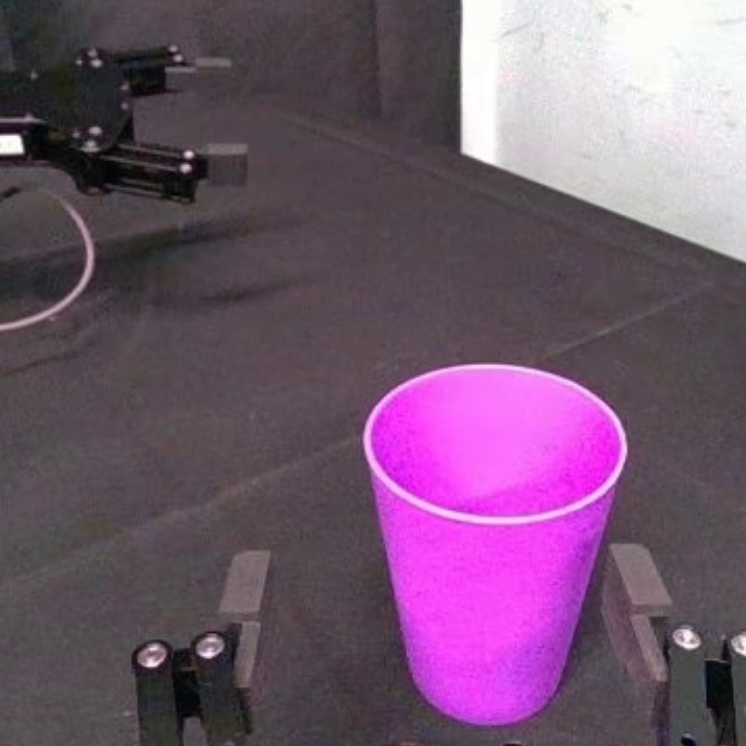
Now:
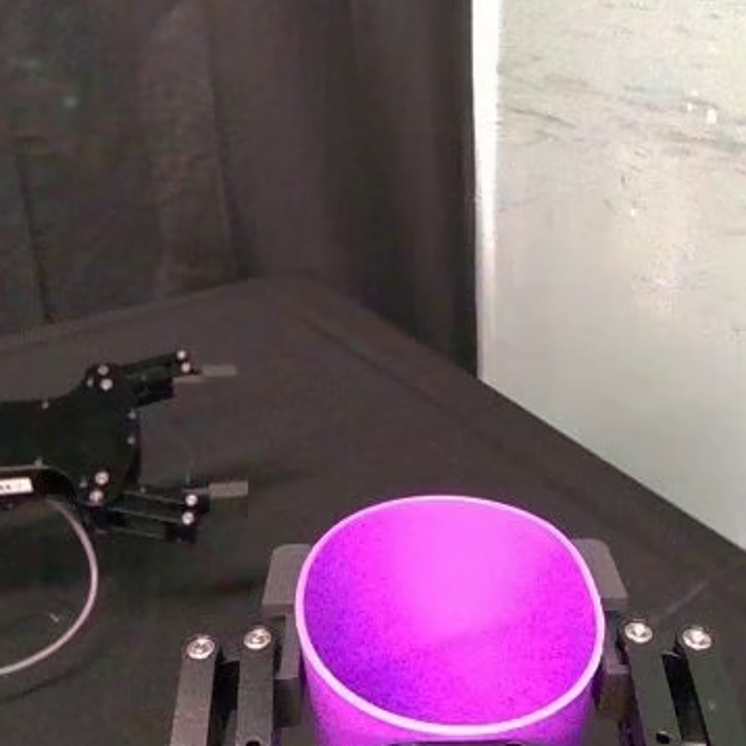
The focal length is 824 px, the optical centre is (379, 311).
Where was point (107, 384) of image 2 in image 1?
[97, 63]
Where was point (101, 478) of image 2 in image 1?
[94, 131]
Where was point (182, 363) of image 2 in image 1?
[174, 55]
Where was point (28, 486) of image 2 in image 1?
[18, 146]
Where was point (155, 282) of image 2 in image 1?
hidden
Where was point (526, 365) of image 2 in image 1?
hidden
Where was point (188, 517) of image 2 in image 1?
[186, 168]
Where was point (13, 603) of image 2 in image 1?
[8, 310]
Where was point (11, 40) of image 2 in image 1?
out of view
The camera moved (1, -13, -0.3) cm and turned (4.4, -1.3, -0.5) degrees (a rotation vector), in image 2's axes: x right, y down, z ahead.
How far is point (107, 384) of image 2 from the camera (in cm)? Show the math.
Same point in image 1: (97, 63)
Lens distortion: small
With the camera's turn undone = (97, 63) rotated by (-4.4, 1.3, 0.5) degrees = (125, 130)
Shift in y = 130 − 384 = -254 px
Pixels from centre = 130 − 311 = -181 px
Depth = (focal length × move down − pixels from centre × move ahead) / shift = (824 × (-13) − (-181) × (-0.3)) / (-254) = (-10712 − 54.3) / (-254) = -10766.3 / (-254) = 42.4 cm
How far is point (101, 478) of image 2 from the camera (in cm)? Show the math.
Same point in image 1: (94, 131)
Lens distortion: small
With the camera's turn undone = (94, 131) rotated by (-4.4, 1.3, 0.5) degrees = (120, 195)
Shift in y = 195 − 478 = -283 px
Pixels from centre = 195 − 311 = -116 px
Depth = (focal length × move down − pixels from centre × move ahead) / shift = (824 × (-13) − (-116) × (-0.3)) / (-283) = (-10712 − 34.8) / (-283) = -10746.8 / (-283) = 38.0 cm
